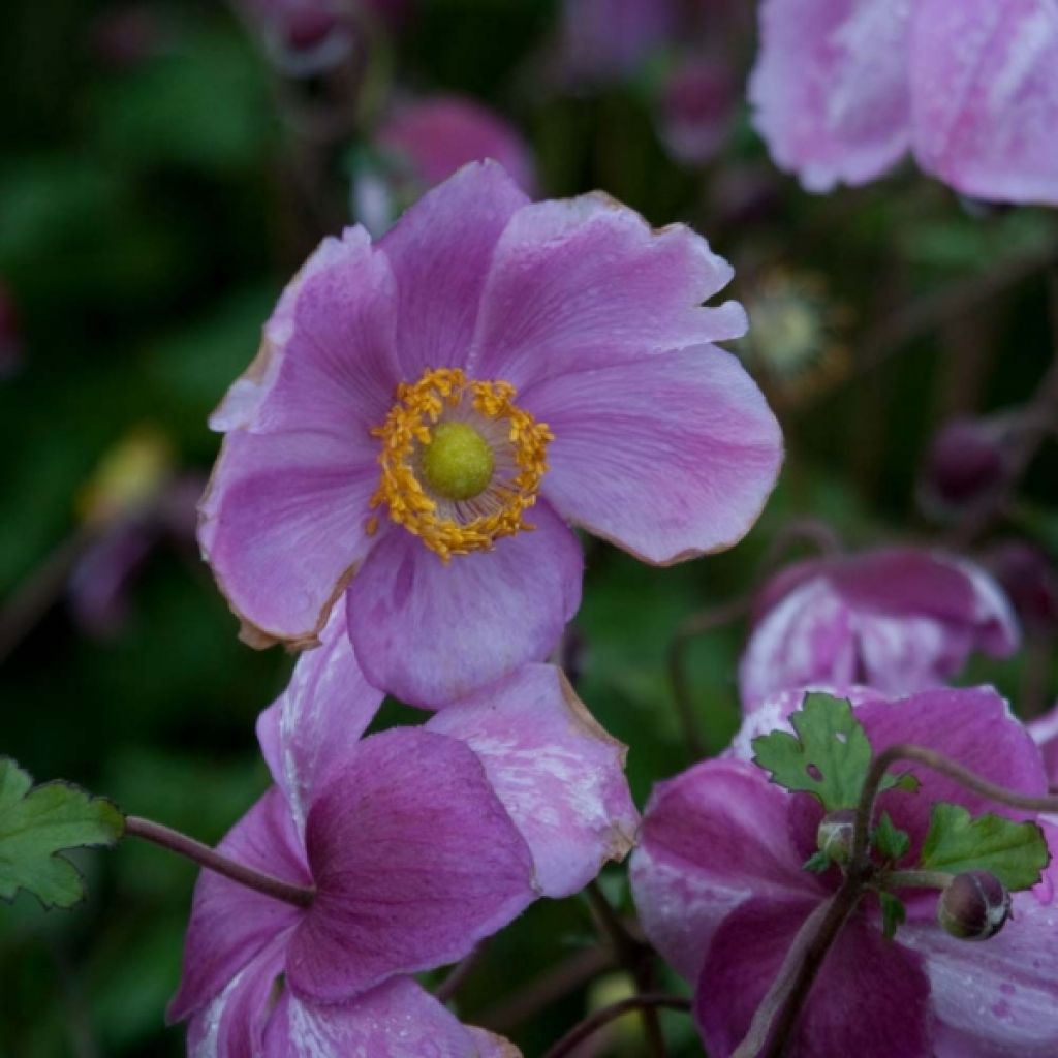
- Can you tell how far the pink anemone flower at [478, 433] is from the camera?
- ~303 mm
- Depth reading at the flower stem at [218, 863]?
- ~262 mm
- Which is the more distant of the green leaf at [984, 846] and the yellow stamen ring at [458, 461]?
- the yellow stamen ring
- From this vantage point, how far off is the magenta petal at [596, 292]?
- ~280 mm
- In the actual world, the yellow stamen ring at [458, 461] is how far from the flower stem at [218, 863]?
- ~58 mm
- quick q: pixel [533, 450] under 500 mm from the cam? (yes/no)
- yes
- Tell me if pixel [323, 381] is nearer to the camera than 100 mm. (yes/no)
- no
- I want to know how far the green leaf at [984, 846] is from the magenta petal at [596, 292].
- ~70 mm
